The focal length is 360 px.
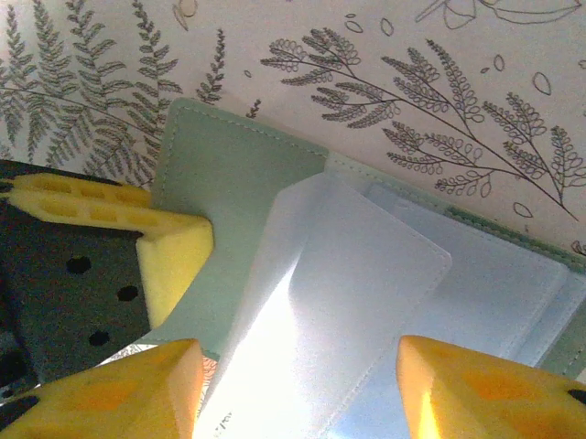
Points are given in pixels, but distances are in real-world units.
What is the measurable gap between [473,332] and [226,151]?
10.7 centimetres

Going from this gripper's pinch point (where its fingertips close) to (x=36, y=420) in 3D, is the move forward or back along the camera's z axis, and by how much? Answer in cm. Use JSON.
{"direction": "back", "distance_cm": 3.6}

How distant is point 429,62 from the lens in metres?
0.108

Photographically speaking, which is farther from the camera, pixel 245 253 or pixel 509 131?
pixel 245 253

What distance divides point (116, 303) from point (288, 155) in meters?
0.074

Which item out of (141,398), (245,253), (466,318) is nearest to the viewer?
(141,398)

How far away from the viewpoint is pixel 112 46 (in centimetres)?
14.3

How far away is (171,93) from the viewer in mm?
139

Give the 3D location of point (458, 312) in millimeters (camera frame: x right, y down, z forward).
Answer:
(54, 31, 119)

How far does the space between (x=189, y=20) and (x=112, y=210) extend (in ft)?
0.245

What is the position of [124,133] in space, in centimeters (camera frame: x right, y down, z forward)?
(-7.2, -3.6, 15.0)

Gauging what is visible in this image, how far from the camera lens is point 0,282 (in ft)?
0.299

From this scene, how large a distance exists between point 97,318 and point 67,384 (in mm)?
41

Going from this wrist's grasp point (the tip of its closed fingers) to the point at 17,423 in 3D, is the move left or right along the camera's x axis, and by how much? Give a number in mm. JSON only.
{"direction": "left", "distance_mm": 46}

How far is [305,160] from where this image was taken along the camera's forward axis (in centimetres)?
12.8

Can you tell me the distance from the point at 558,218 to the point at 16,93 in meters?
0.225

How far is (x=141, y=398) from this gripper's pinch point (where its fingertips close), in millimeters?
42

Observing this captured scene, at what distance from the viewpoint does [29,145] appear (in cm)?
17.0

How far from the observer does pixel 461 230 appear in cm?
11.4

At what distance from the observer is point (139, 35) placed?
0.137m

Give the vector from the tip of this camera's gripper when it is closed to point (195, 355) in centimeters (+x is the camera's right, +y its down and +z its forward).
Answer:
(-2.6, -0.2, -0.5)

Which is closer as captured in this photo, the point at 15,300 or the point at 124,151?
the point at 15,300

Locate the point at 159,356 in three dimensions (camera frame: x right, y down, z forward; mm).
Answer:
(-31, 31, 80)

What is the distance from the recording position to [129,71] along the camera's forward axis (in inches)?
5.62

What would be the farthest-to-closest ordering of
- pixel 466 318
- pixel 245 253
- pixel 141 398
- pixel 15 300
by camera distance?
pixel 245 253 → pixel 466 318 → pixel 15 300 → pixel 141 398

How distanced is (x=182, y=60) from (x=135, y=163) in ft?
0.157

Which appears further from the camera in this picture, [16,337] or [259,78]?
[259,78]
